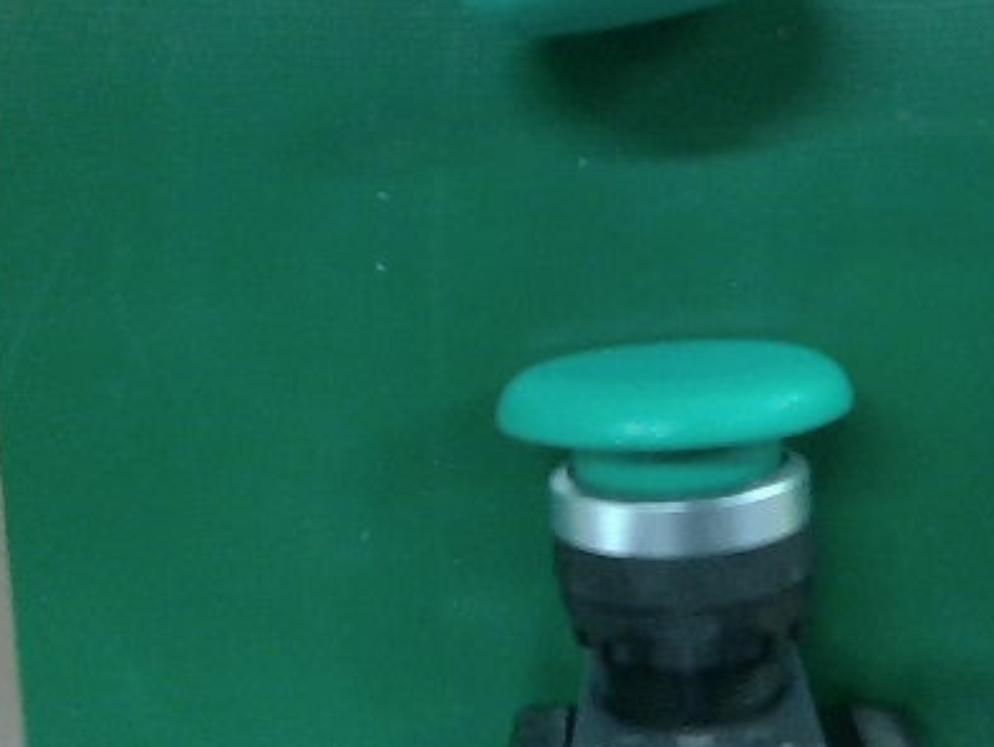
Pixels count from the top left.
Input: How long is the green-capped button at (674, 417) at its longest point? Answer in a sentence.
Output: The true length of the green-capped button at (674, 417), not its pixel size, is 4 cm.
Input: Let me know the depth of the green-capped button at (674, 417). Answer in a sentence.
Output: The green-capped button at (674, 417) sits 12 cm from the camera.
